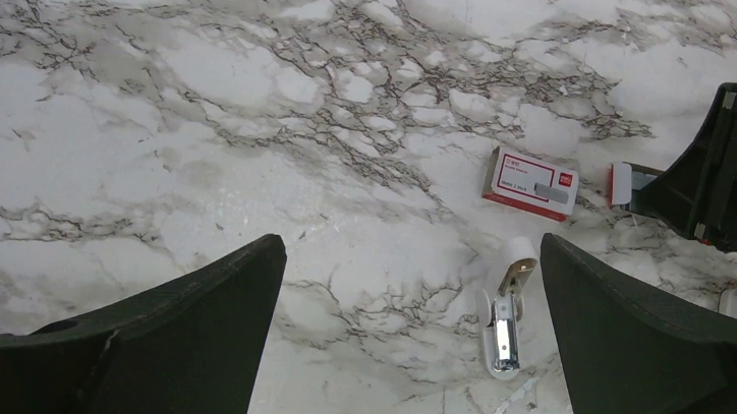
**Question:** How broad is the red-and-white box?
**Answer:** Roughly 4.0 centimetres.

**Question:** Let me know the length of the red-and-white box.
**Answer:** Roughly 7.0 centimetres.

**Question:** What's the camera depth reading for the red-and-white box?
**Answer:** Roughly 33.3 centimetres.

